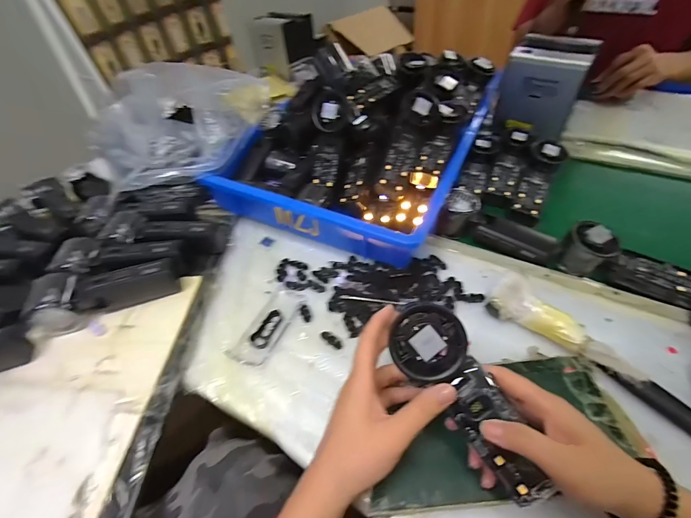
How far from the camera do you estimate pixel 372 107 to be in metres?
0.555

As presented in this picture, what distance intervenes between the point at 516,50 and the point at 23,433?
873mm

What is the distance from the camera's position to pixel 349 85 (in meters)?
0.605

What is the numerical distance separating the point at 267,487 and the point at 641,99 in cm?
100.8

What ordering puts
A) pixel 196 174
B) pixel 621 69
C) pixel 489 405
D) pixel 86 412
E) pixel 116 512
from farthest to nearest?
pixel 621 69 → pixel 196 174 → pixel 86 412 → pixel 116 512 → pixel 489 405

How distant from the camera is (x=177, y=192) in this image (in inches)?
22.46

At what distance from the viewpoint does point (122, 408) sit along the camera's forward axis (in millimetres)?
346

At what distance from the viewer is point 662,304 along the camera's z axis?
1.316 ft

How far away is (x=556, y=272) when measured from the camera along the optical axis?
1.455 feet

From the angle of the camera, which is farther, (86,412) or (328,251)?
(328,251)

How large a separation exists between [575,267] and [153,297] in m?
0.552

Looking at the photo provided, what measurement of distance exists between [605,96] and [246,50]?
2.963 ft

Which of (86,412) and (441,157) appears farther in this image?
(441,157)

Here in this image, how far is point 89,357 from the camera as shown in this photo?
0.391 m

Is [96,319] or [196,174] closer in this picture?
[96,319]

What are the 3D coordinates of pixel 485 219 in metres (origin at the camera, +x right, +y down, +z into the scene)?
(0.199, -0.056, 0.484)

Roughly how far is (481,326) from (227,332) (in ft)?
0.998

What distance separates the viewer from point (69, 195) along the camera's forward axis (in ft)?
2.030

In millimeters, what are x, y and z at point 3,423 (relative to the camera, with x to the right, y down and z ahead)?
(-345, 166, 342)

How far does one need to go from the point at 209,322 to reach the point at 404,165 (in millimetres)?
344

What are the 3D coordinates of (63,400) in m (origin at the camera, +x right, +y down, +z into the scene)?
(-0.295, 0.148, 0.355)

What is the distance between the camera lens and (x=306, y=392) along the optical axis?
0.356 m

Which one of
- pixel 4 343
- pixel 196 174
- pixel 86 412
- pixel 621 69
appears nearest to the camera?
pixel 86 412
